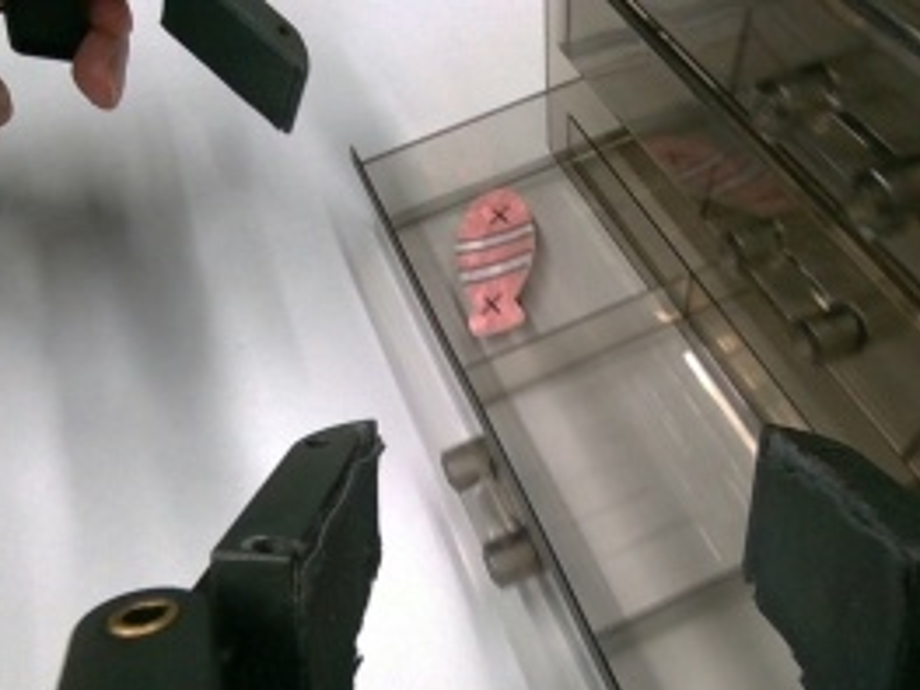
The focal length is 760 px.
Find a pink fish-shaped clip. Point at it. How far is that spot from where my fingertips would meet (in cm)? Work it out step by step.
Where the fingertips would meet: at (548, 464), depth ≈ 11.2 cm
Pink fish-shaped clip: at (498, 229), depth ≈ 22.9 cm
Forward = object depth − fingertip depth = 22.9 − 11.2 = 11.7 cm
Right of the fingertips ≈ -0.6 cm
Down from the fingertips ≈ -6.4 cm
Straight-line distance = √(forward² + right² + down²) = √(11.7² + (-0.6)² + (-6.4)²) = 13.3 cm
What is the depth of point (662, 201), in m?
0.197
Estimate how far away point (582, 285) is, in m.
0.219
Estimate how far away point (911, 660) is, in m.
0.068
